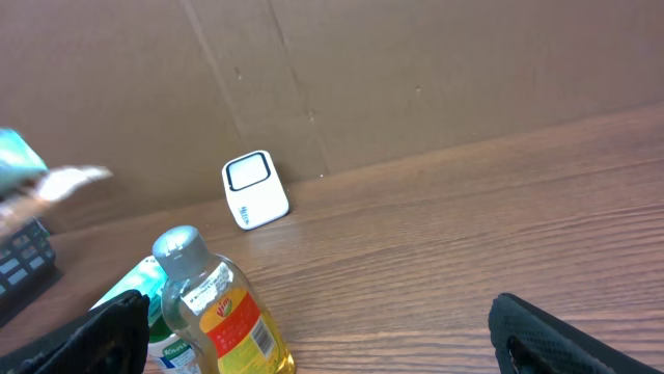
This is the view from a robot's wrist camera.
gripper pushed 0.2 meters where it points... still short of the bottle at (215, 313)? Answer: No
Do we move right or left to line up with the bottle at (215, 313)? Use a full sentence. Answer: To grasp the bottle at (215, 313), the jaws have to slide left.
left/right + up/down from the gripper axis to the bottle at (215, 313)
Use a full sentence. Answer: The alignment correction needed for the bottle at (215, 313) in the gripper's frame is 0.077 meters to the left and 0.101 meters down.
